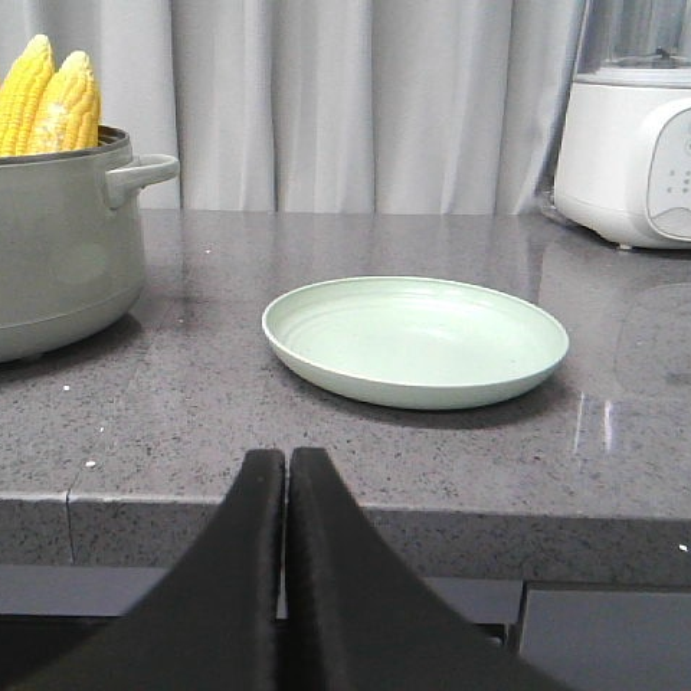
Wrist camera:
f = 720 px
How far is the green plate from the end of the gripper fingers? Give it in centimetres. Round it. Digits only. 39
